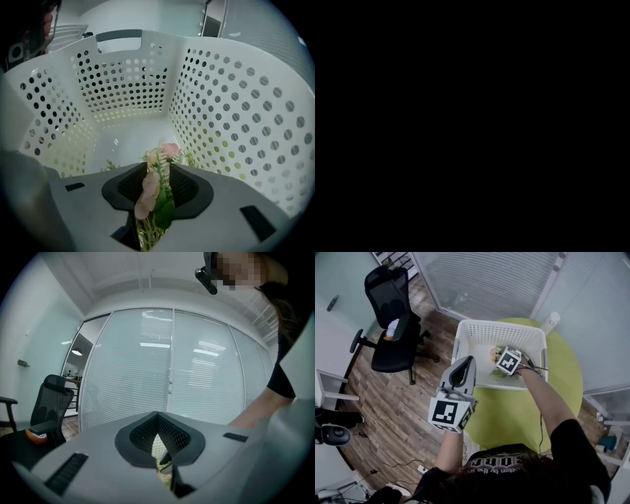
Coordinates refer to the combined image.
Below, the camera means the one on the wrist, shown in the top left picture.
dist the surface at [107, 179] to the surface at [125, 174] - 1.9 centimetres.
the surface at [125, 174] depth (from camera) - 6.7 centimetres.
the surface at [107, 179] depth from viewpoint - 5.4 centimetres.
